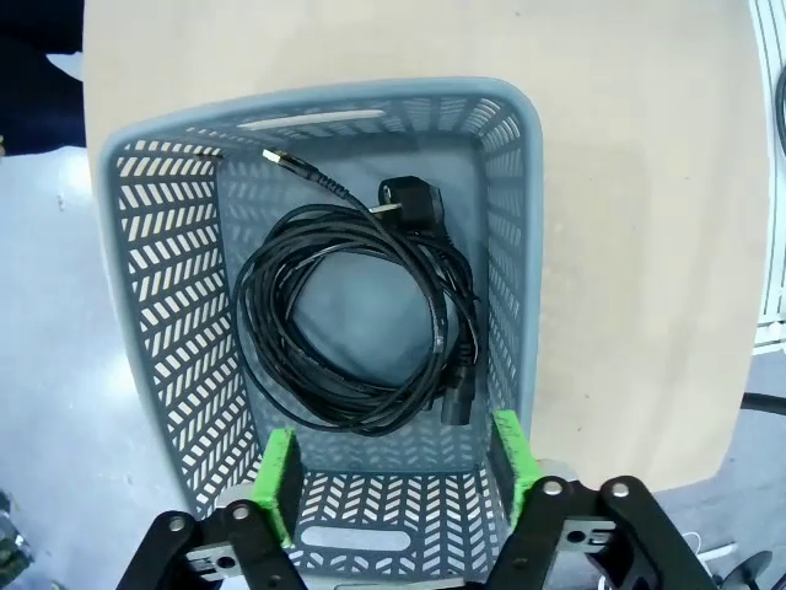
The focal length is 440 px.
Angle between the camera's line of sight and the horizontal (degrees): 72
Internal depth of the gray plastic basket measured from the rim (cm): 12.2
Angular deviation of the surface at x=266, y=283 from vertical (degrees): 71
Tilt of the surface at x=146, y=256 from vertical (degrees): 2
